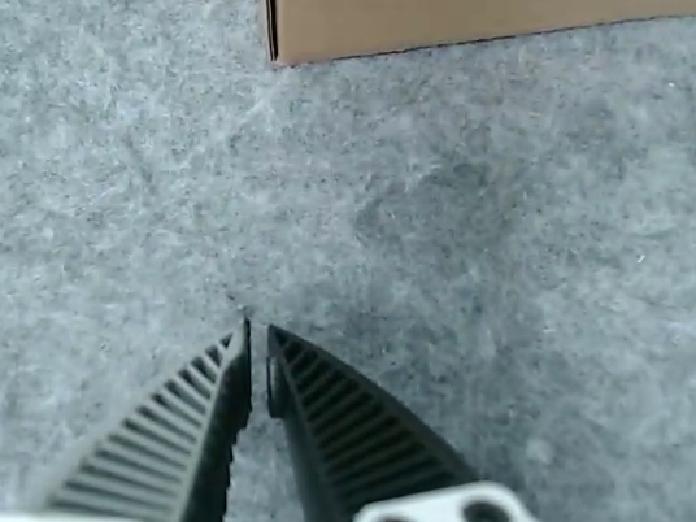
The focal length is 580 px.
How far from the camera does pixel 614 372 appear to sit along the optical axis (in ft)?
0.48

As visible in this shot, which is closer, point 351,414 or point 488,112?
point 351,414

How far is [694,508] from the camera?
0.14 m

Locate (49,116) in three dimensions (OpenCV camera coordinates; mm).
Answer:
(-83, -40, 159)

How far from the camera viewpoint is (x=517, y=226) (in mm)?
154

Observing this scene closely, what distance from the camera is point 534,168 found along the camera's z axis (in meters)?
0.16

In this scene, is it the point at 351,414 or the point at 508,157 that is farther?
the point at 508,157

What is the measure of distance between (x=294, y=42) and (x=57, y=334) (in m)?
0.10

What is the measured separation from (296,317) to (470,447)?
2.06 inches

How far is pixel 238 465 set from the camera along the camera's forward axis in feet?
0.46

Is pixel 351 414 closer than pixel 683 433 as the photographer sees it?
Yes

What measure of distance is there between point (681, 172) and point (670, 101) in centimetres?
2.0

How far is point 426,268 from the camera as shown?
0.15 meters

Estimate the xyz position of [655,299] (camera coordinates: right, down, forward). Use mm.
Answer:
(77, 10, 151)

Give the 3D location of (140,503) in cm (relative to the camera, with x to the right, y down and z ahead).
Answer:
(-2.8, 3.3, 7.9)

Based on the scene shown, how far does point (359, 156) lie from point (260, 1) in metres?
0.06

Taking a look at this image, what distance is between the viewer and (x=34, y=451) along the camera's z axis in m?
0.14

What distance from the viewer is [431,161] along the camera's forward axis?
0.515 feet

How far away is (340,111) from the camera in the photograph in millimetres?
160

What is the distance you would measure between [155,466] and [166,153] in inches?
3.74

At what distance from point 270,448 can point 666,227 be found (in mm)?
115
